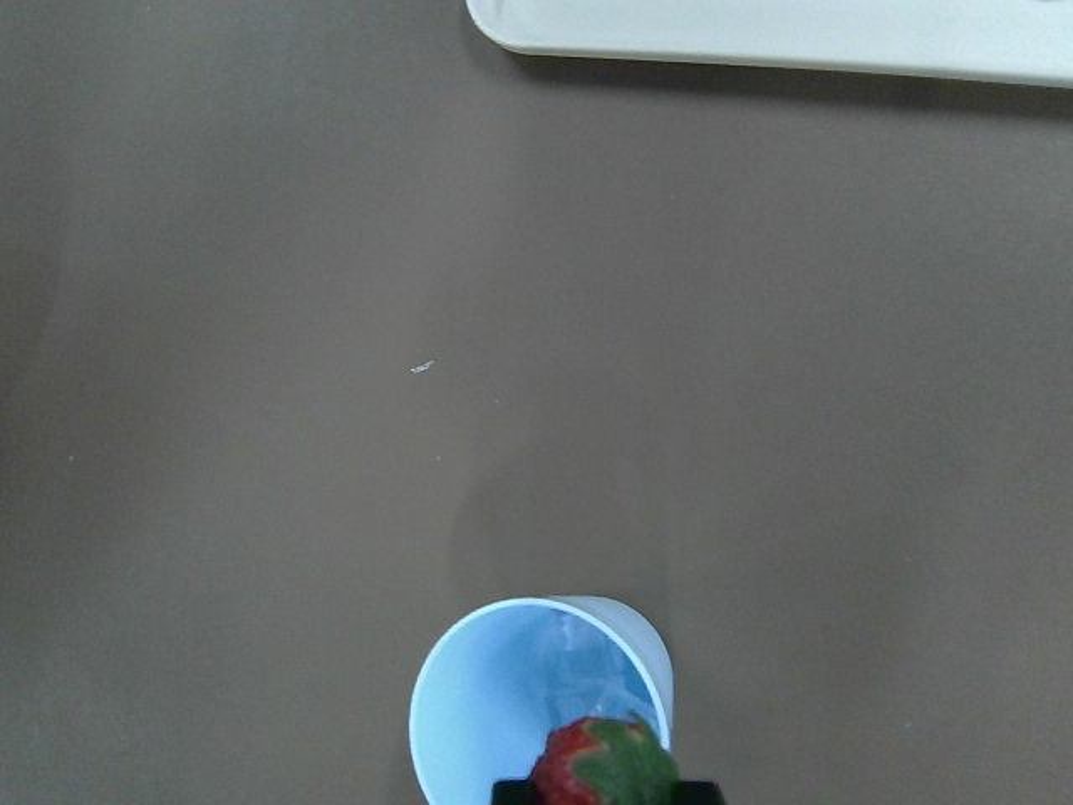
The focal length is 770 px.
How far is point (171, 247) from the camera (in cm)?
38.6
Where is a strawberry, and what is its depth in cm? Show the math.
Pixel: (597, 762)
Opposite edges: (539, 760), (673, 760)
Span in the image = 673 − 539 = 134 px
Actual span ≈ 2.5 cm
Distance from the camera = focal length × actual span / span in the image = 770 × 2.5 / 134 = 14.4 cm
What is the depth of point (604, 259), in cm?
31.6
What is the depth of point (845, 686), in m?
0.271
